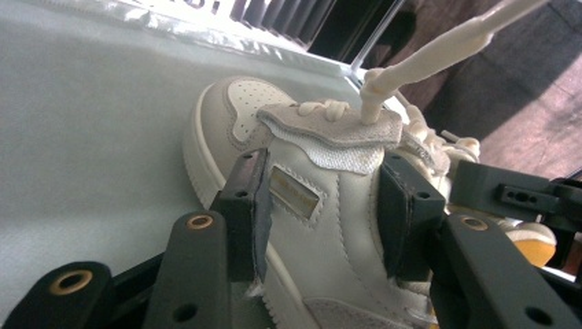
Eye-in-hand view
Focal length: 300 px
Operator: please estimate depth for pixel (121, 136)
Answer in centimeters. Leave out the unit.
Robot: 15.1
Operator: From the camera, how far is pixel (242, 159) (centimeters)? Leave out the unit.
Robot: 9.9
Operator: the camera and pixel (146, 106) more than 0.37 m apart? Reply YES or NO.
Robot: NO
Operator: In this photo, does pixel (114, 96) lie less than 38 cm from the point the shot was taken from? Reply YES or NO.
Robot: YES
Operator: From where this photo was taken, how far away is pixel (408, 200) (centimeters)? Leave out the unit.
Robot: 7.6
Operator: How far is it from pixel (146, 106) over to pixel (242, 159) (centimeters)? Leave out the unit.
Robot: 10.8
